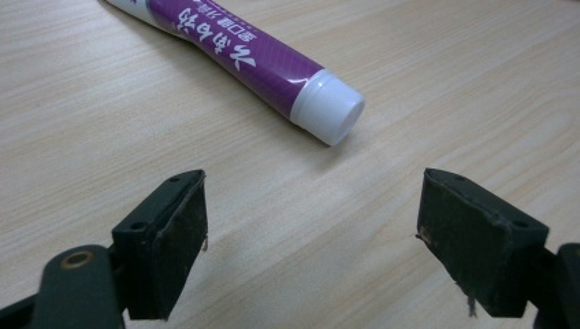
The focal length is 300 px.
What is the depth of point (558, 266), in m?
0.057
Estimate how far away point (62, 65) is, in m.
0.163
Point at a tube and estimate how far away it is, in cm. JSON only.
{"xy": [297, 85], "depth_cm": 13.1}
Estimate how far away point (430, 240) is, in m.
0.089
